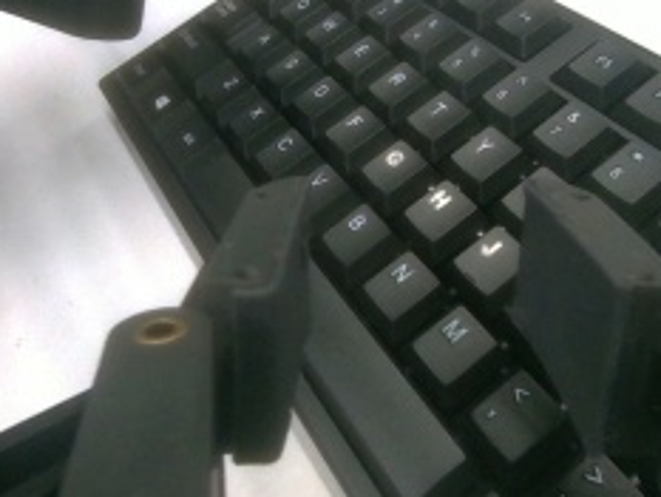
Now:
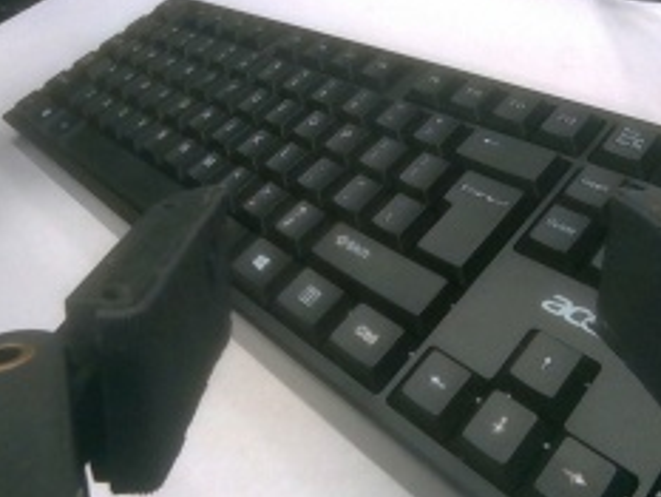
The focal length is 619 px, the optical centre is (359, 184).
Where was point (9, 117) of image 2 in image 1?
[106, 84]
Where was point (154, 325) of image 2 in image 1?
on the gripper
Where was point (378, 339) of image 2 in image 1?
out of view
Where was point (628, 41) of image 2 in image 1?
out of view
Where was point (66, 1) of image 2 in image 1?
out of view
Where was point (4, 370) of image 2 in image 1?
on the gripper
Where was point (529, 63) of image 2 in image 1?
out of view
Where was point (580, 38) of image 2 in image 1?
out of view
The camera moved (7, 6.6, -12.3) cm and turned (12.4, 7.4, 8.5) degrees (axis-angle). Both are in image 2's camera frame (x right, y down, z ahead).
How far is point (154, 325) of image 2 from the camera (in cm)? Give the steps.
In image 1: it moves with the camera, so can't triangulate
Depth by eye: about 6.8 cm
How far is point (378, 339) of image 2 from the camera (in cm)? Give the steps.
In image 1: out of view, so can't triangulate
Depth by eye: about 16.7 cm
